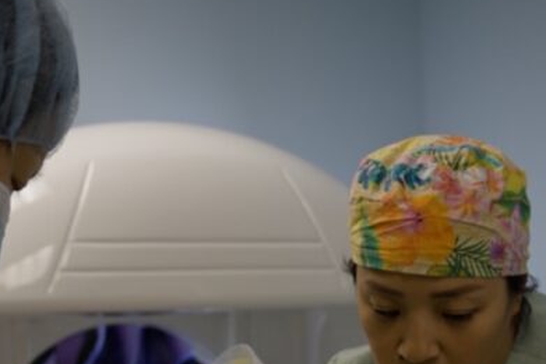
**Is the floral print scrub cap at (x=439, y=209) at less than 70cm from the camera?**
no

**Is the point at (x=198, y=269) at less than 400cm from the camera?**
yes

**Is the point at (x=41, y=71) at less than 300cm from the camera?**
yes

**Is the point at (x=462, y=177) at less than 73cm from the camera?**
no

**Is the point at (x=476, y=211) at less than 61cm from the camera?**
no

